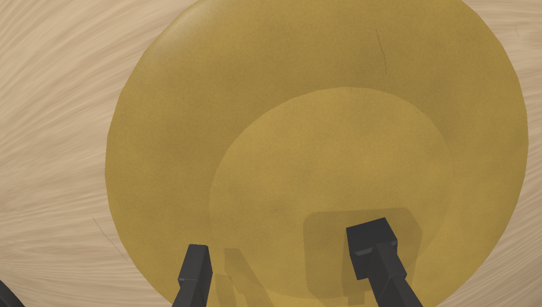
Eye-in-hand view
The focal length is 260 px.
(1) The cube sits on which side of the fingers, left or right? Tell me briefly.
Solution: It's right for the cube.
(2) Tell me the along-axis distance from the gripper's tips to the cube. Tell me briefly.
Solution: 0.006 metres ahead.
(3) Along the approach direction, how far is the plate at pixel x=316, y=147 past the fingertips? Tell me briefly.
Solution: About 0.021 metres along the axis.
(4) whats the distance gripper tips -> the spot at pixel x=73, y=22
Tell me briefly.
Solution: Close to 0.139 metres.
(5) How far is the plate displaced vertically from the end effector's aim, in the end effector frame? Tell me briefly.
Solution: Move 0.039 metres up.
